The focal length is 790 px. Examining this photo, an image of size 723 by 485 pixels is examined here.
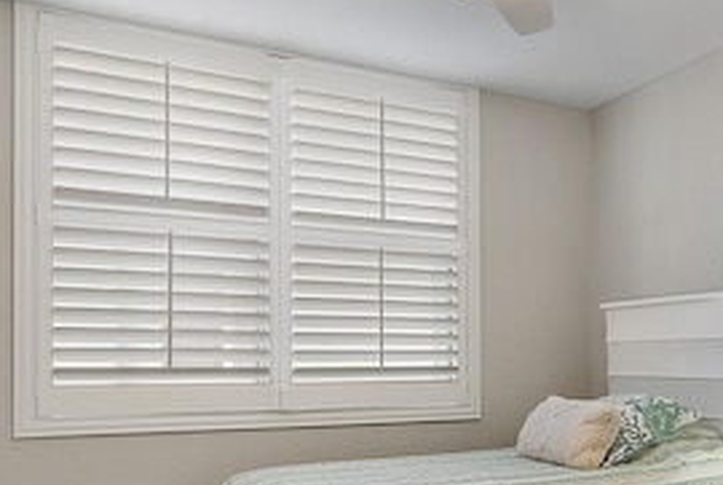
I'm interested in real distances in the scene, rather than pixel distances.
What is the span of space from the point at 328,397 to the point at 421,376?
0.51 m

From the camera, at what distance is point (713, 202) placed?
138 inches

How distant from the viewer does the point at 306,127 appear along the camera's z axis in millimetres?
3970

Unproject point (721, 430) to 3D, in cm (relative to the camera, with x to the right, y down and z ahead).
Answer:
(159, 82, 322)

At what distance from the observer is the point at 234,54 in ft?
12.7

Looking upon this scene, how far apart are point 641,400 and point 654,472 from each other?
0.51 m

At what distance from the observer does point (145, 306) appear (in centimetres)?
363

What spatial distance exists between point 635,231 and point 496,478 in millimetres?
1821

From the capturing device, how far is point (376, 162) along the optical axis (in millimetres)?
4061

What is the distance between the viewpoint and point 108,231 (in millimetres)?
3625

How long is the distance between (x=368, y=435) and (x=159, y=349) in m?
1.03

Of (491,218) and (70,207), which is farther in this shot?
(491,218)

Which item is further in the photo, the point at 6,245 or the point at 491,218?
the point at 491,218

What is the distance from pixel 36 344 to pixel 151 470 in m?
0.69

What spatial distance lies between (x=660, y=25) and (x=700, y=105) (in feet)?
1.71

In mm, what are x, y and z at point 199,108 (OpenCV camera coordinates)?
(-676, -566, 3814)

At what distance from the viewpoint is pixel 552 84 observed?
4.16 metres

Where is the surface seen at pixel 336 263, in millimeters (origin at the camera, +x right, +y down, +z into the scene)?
(-101, 116, 3930)

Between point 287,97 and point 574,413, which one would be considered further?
point 287,97

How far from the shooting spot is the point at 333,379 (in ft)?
12.6

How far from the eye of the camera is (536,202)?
4383 millimetres
